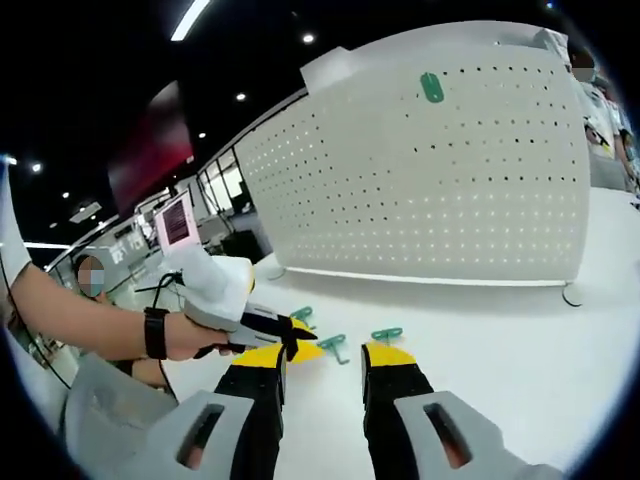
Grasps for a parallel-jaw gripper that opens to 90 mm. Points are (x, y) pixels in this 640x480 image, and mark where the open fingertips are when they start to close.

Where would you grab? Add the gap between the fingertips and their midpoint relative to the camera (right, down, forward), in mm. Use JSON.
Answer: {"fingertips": [[358, 342], [417, 330]], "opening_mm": 87, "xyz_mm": [91, 126, 270]}

